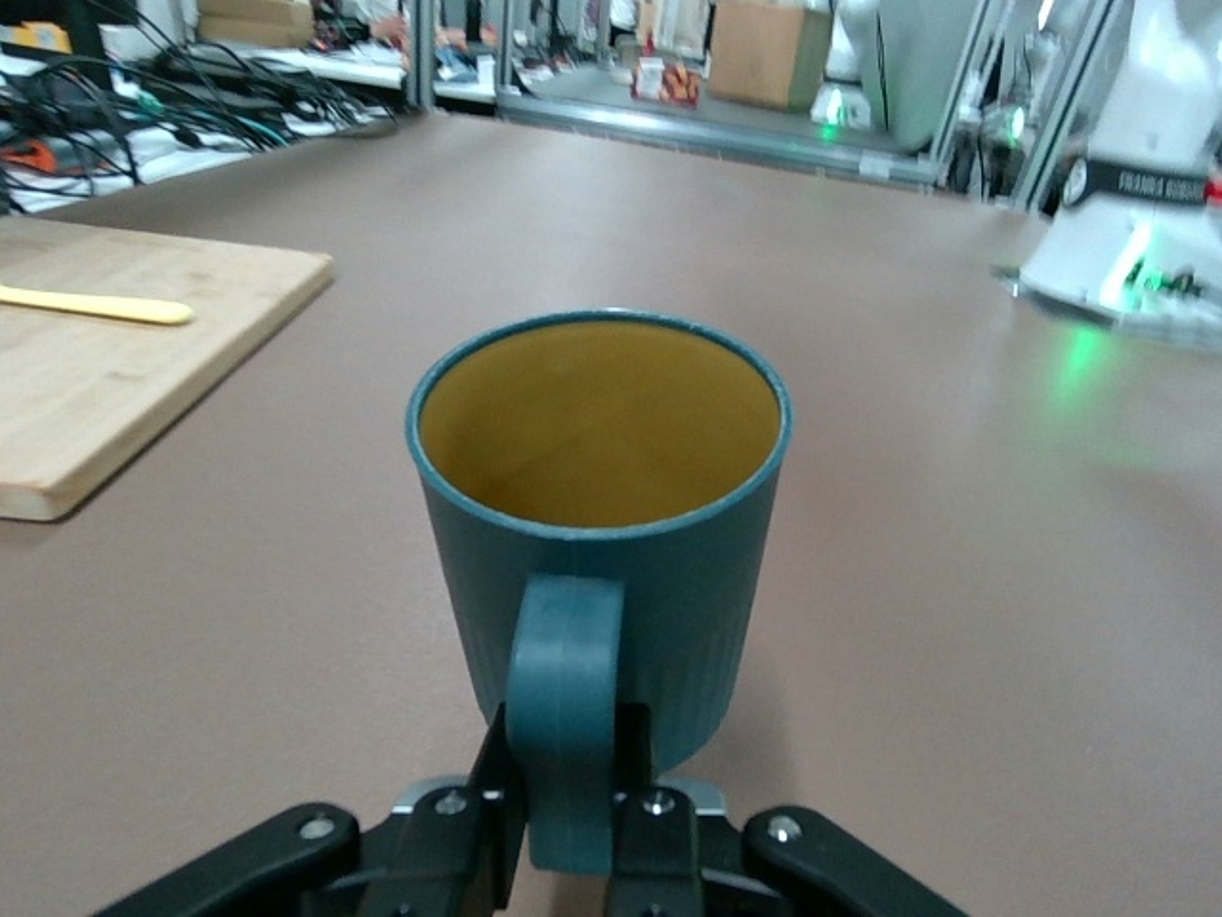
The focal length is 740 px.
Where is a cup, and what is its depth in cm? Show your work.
Position in the image: (596, 449)
Edges: (570, 314), (687, 757)
Apparent size = sqrt((687 - 570)^2 + (757 - 314)^2) = 458 px
Physical size ≈ 11.2 cm
Depth = focal length * physical size / apparent size = 740 * 11.2 / 458 = 18.1 cm
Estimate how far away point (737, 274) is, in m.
0.714
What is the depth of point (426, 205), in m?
0.778
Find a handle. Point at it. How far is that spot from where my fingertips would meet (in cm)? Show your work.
Where the fingertips would meet: at (570, 746), depth ≈ 16.4 cm
Handle: at (566, 639), depth ≈ 12.5 cm
Forward = object depth - fingertip depth = 12.5 - 16.4 = -3.9 cm
Right of the fingertips ≈ 0.2 cm
Down from the fingertips ≈ -3.3 cm
Distance = sqrt(forward^2 + right^2 + down^2) = sqrt((-3.9)^2 + 0.2^2 + (-3.3)^2) = 5.1 cm
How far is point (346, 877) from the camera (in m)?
0.106
